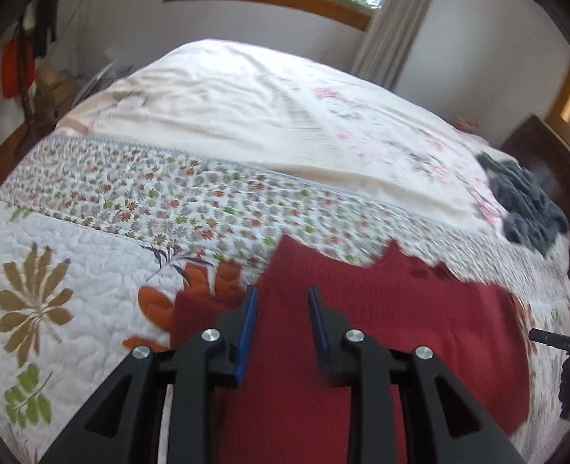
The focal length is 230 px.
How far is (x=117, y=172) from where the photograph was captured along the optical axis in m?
0.241

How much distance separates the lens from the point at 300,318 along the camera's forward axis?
17.6cm

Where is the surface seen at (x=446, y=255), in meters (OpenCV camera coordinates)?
(0.283, 0.040, 0.332)

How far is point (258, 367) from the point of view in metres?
0.145

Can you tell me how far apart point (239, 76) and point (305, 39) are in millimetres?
990

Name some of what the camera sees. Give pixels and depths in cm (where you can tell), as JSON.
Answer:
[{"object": "dark grey fuzzy garment", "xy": [522, 200]}, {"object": "cream flowered sheet", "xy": [243, 113], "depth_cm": 43.2}, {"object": "red knit garment", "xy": [375, 321], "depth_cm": 19.7}, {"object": "floral quilt", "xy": [92, 261], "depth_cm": 16.2}]

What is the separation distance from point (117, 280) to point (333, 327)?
7.22 inches

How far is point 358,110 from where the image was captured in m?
0.626

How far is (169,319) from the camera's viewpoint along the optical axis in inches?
6.43

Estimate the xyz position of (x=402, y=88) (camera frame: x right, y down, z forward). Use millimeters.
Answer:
(790, -968, 1199)

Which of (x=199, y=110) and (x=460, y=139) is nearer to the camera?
(x=199, y=110)

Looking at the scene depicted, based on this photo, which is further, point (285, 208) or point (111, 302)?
point (285, 208)

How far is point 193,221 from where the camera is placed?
236 millimetres

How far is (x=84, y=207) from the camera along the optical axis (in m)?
0.195

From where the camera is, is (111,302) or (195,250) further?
(195,250)

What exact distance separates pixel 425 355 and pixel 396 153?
0.562 meters

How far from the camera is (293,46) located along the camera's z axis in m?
1.134

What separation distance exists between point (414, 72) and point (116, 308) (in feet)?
5.842
